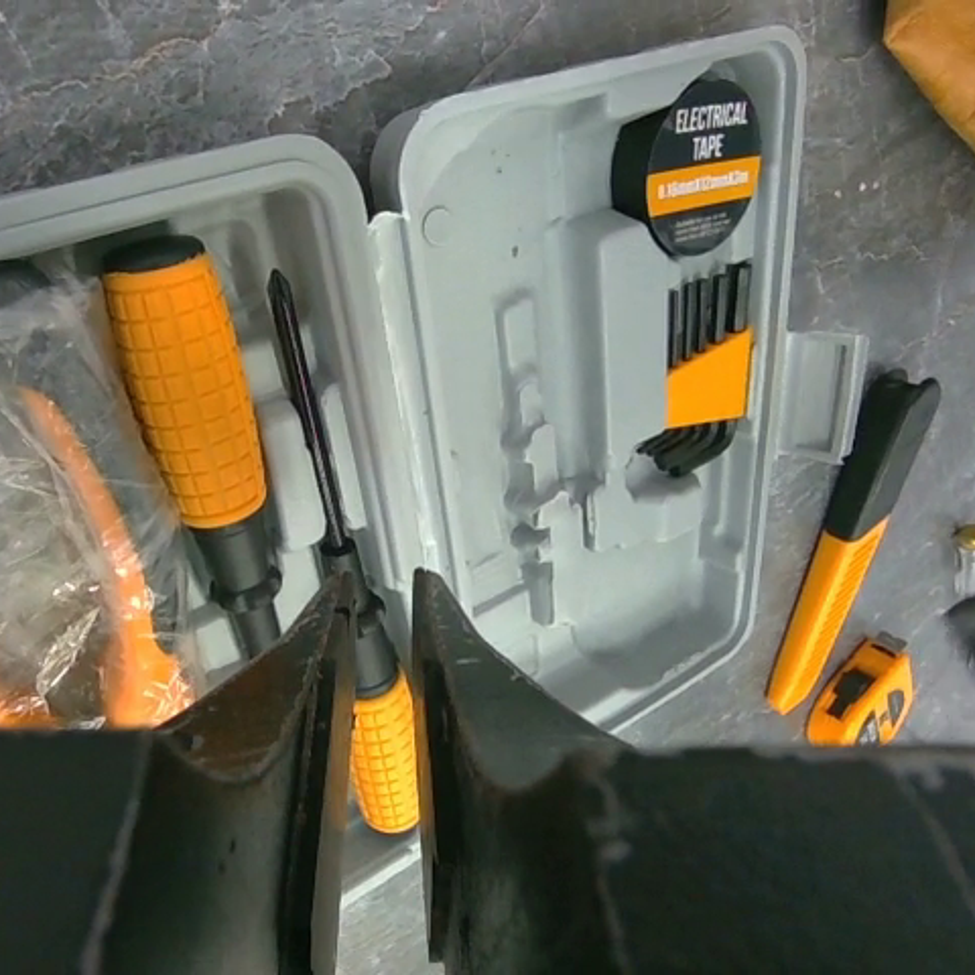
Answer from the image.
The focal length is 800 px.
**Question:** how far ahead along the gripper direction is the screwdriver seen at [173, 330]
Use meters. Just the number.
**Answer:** 0.032

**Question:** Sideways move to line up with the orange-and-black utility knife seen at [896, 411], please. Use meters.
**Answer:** right by 0.196

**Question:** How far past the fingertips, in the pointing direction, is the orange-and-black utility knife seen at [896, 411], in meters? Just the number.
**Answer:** 0.137

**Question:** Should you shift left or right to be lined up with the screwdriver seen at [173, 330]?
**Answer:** left

